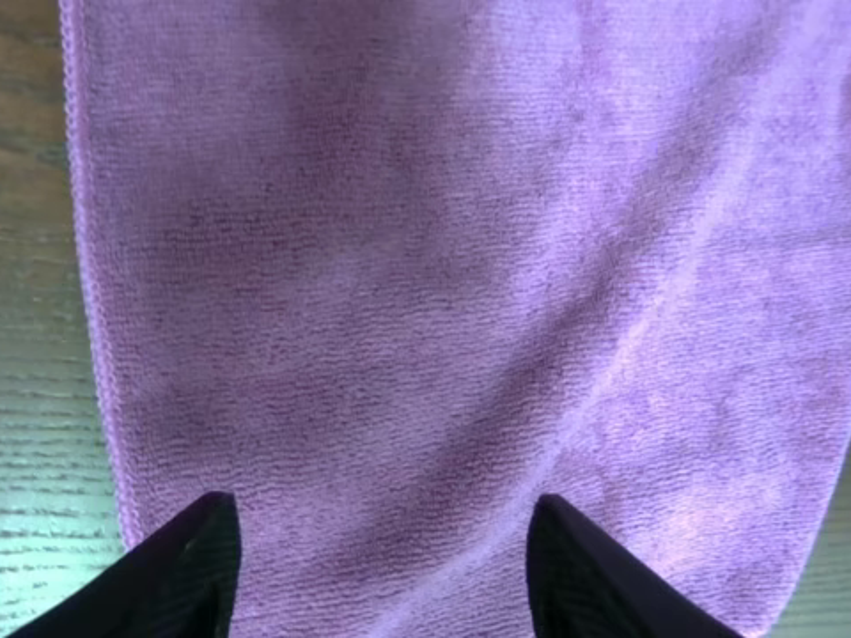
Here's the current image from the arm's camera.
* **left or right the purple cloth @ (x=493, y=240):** right
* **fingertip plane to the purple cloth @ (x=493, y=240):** 10.1 cm
